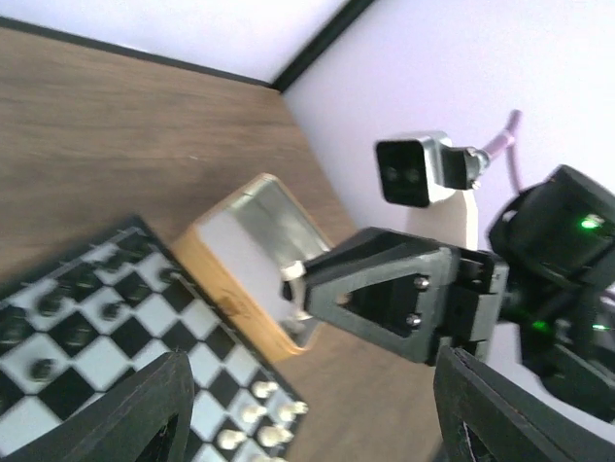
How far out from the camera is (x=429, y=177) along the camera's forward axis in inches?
8.51

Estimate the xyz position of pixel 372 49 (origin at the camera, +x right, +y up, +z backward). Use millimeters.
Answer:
(125, 350, -730)

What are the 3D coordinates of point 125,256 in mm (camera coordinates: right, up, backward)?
(-171, -24, -358)

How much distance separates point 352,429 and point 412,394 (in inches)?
6.64

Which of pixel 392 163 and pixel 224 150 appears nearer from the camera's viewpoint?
pixel 392 163

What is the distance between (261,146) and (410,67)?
1.026 feet

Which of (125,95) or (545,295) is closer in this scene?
(545,295)

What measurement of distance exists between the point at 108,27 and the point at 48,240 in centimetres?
34.1

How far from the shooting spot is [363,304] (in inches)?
9.13

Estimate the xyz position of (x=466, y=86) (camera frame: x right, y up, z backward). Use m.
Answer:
(0.274, 0.249, -0.649)

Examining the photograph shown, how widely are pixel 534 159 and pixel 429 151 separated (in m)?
0.504

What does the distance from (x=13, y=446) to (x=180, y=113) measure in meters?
0.429

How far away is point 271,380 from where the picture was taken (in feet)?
1.341

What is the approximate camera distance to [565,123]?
57.9cm

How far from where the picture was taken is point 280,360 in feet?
1.485

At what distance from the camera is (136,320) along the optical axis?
1.113 ft

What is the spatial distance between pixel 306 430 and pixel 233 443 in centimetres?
11.8

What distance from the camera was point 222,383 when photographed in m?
0.367

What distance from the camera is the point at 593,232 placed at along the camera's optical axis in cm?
22.7

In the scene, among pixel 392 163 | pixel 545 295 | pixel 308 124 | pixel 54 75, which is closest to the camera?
pixel 392 163

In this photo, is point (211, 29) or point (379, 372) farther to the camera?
point (211, 29)

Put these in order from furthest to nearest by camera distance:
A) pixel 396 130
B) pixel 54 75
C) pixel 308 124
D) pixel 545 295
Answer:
pixel 308 124
pixel 396 130
pixel 54 75
pixel 545 295

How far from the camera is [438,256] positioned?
200 mm
